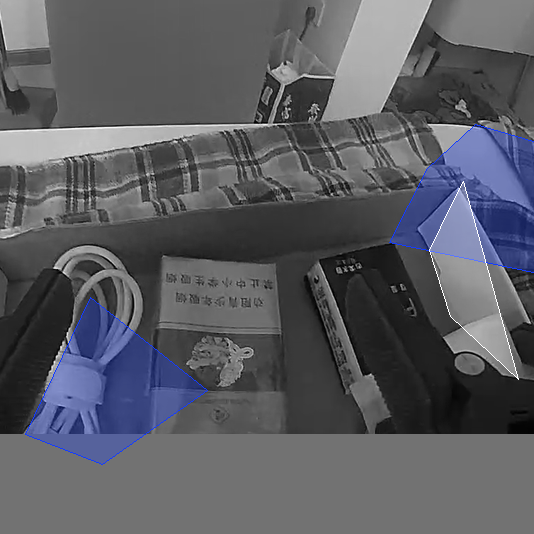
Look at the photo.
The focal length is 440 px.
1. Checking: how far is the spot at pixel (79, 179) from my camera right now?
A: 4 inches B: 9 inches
B
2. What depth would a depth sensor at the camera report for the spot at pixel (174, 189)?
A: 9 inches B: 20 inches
A
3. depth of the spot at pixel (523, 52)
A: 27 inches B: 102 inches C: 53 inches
C
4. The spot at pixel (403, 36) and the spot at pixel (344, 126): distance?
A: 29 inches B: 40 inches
B
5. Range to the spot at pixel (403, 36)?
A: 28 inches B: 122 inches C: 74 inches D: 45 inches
D
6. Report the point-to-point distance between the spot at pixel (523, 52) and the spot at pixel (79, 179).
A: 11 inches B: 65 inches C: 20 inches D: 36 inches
B
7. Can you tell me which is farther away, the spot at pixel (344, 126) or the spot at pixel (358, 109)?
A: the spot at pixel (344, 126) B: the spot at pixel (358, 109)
B
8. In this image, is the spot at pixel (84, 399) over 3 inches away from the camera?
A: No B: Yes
B
